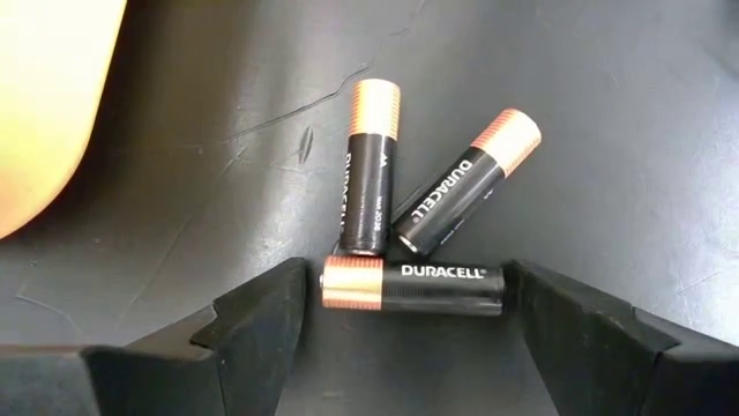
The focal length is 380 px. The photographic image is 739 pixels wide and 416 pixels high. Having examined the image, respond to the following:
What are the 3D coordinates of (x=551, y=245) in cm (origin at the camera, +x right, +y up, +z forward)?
(5.5, -1.0, 11.5)

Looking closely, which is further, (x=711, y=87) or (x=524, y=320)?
(x=711, y=87)

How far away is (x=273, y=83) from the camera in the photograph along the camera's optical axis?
121mm

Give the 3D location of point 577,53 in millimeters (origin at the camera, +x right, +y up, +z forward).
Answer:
(68, 53, 123)

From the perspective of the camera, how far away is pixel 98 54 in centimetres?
11.6

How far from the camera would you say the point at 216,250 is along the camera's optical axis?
0.114 metres

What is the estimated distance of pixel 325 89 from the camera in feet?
0.398

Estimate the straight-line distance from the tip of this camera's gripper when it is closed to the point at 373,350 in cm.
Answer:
2.4

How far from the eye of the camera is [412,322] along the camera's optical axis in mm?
112

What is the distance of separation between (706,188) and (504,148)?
0.070 m

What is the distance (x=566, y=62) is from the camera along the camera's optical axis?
0.123 metres

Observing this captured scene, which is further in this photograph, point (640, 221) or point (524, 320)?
point (640, 221)

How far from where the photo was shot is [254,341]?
0.072 metres

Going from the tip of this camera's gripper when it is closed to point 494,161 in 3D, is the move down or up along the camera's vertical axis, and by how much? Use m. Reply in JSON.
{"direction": "up", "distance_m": 0.034}

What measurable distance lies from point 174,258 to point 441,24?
11.4 centimetres

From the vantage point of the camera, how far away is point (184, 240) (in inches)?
4.52

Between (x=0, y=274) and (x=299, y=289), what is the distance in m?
0.095

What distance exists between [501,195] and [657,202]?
0.050m

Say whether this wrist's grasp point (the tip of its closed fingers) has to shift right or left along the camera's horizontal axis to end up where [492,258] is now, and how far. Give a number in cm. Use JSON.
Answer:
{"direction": "right", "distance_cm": 2.7}

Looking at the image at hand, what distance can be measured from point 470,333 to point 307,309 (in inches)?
1.94

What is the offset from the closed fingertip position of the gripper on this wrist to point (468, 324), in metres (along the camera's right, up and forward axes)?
(0.019, -0.014, 0.003)

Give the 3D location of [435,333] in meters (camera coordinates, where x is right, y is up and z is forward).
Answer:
(0.019, -0.036, 0.112)

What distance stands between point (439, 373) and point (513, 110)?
8.1 centimetres

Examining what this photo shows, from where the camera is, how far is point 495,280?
10.1 cm
